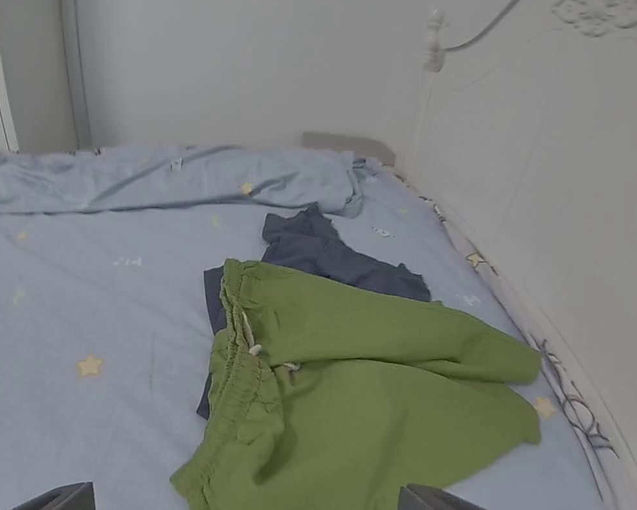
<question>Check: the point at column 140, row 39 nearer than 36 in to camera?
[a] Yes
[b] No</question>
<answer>[b]</answer>
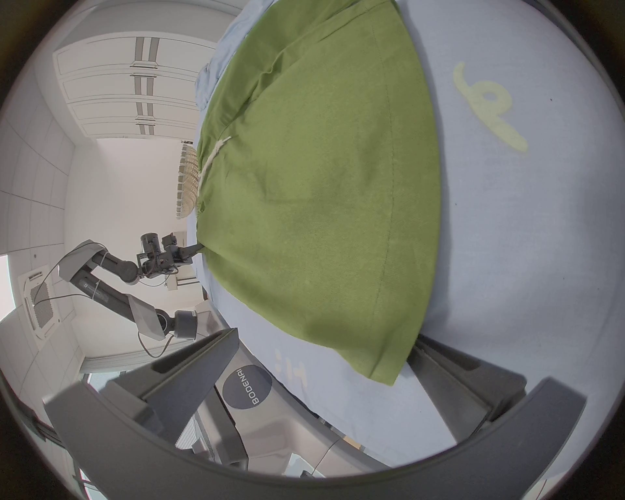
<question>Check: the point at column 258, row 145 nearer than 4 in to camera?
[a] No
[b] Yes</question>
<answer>[a]</answer>
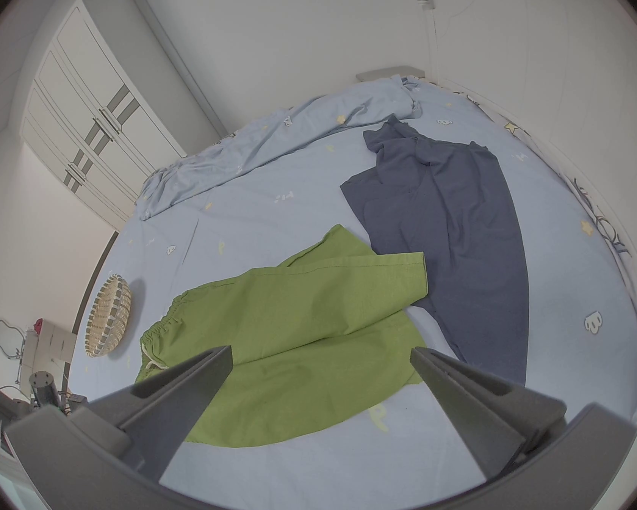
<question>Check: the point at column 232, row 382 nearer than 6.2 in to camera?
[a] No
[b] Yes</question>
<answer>[a]</answer>
